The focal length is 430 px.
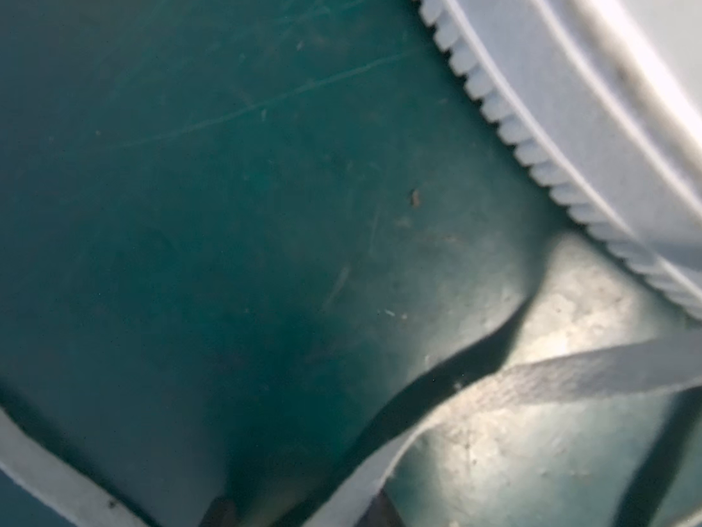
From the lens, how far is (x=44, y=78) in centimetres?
7.7

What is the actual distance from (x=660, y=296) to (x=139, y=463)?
11.3 centimetres

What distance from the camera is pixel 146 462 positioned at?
92mm

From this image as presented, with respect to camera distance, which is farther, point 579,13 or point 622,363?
point 622,363

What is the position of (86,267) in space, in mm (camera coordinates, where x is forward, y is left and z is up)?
(84, 56, -1)

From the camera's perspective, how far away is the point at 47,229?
0.269ft

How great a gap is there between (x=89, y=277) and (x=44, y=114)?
0.032 m

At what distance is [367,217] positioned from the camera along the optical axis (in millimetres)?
86

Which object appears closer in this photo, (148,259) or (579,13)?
(579,13)

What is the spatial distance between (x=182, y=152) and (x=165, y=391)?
47 millimetres

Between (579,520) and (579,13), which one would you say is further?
(579,520)

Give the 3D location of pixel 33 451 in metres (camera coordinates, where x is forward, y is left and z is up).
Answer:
(0.088, 0.071, -0.039)

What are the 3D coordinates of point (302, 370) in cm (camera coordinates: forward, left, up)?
(9.1, 1.1, -2.1)

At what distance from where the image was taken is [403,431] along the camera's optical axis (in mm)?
94

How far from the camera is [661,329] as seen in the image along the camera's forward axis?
94 mm

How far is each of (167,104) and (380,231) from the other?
0.157ft

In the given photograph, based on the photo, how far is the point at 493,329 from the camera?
0.092 m

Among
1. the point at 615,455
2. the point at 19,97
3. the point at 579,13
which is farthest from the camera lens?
the point at 615,455

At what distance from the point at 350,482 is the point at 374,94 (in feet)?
0.248

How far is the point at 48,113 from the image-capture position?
0.079 meters

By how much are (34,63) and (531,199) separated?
0.326ft

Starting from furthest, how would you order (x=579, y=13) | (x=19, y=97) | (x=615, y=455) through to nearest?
(x=615, y=455) > (x=19, y=97) > (x=579, y=13)

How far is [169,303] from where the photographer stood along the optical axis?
0.086 metres
